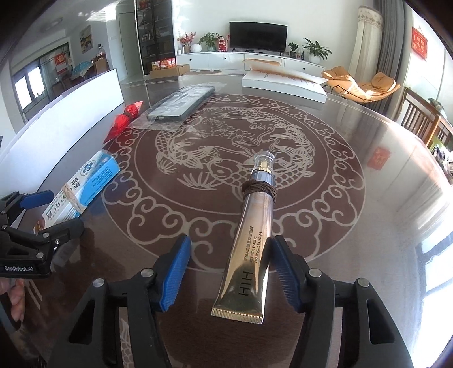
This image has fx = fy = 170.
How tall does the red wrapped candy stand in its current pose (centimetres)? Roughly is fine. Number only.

3

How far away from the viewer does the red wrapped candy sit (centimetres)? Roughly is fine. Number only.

25

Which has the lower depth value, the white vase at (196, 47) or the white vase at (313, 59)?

white vase at (313, 59)

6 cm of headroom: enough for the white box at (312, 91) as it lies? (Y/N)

Y

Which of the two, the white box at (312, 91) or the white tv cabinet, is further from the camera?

white tv cabinet

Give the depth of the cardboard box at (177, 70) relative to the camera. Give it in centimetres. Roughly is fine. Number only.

216

